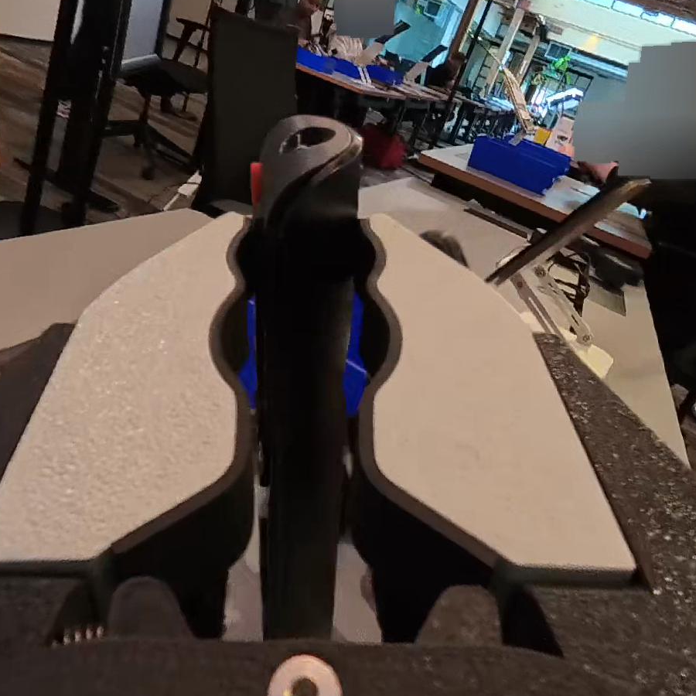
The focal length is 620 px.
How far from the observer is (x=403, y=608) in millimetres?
409

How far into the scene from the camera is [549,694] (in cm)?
5.6

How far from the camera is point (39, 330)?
513mm

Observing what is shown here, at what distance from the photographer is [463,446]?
80 millimetres

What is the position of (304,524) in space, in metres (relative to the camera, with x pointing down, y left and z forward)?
(0.041, 0.011, 0.159)

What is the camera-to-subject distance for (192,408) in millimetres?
81

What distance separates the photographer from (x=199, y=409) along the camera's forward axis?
81 mm

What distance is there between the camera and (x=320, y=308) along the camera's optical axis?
0.130 meters

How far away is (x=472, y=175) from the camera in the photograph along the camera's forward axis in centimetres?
193.5

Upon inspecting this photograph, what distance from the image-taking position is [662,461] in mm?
80
